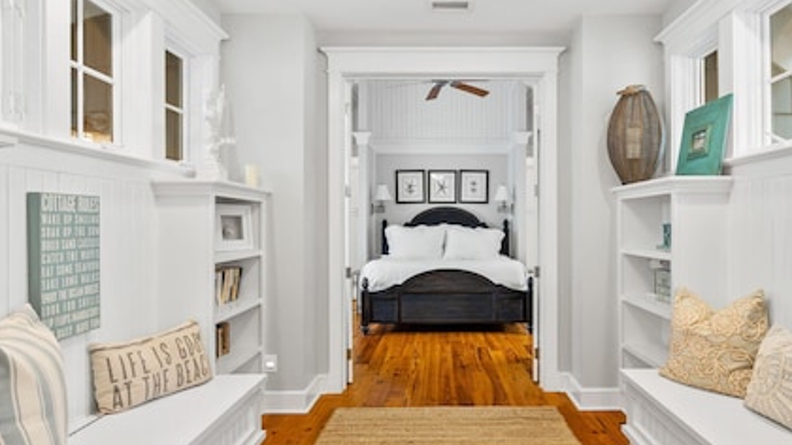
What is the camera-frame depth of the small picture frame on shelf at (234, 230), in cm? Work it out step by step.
Edges: (237, 204), (237, 250)
Physical size parallel to the image plane: about 25.5 cm
Apparent size = 250 - 204 = 46 px
Focal length: about 590 px
Depth = focal length * physical size / apparent size = 590 * 25.5 / 46 = 327.1 cm
